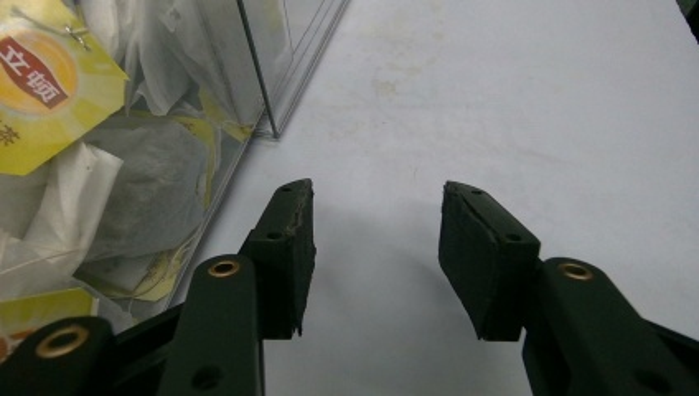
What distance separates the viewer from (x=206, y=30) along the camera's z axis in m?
0.10

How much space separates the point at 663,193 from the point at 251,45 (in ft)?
0.50

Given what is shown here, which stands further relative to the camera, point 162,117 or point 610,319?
point 162,117

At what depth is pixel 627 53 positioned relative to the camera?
17.4 centimetres

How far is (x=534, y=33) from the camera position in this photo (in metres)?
0.18

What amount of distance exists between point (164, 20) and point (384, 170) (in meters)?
0.09

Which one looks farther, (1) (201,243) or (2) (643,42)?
(2) (643,42)

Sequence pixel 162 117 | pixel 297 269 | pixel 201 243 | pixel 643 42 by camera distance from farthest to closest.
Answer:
pixel 643 42
pixel 201 243
pixel 162 117
pixel 297 269

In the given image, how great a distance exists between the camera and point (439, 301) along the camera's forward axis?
0.362 feet

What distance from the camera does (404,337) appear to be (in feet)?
0.34

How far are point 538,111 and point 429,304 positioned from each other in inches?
3.97

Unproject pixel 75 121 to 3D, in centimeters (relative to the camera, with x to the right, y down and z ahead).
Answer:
(-5.8, -1.6, 7.5)

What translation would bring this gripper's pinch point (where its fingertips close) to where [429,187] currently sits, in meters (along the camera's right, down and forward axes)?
(0.021, -0.013, 0.022)

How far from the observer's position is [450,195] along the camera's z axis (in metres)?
0.10

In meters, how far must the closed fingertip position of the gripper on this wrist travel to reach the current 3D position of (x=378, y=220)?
0.01

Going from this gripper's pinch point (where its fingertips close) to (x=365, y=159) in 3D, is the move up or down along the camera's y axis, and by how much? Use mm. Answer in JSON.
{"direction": "up", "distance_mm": 24}

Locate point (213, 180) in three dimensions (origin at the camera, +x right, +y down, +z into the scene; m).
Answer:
(-0.047, -0.006, 0.124)

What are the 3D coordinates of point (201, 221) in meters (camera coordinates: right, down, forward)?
(-0.049, 0.008, 0.121)

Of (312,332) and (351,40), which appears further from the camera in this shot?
(351,40)

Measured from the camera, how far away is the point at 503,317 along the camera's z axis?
0.08 meters

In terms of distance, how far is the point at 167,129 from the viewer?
0.321 feet

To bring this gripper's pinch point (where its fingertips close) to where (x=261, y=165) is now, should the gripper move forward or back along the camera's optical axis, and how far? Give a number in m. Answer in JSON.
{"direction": "forward", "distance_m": 0.030}

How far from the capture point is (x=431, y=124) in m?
0.15

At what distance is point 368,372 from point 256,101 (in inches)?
3.93

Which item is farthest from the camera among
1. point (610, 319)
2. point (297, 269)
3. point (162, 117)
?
point (162, 117)

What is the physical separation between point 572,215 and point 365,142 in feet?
0.27

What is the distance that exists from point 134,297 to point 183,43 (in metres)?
0.07
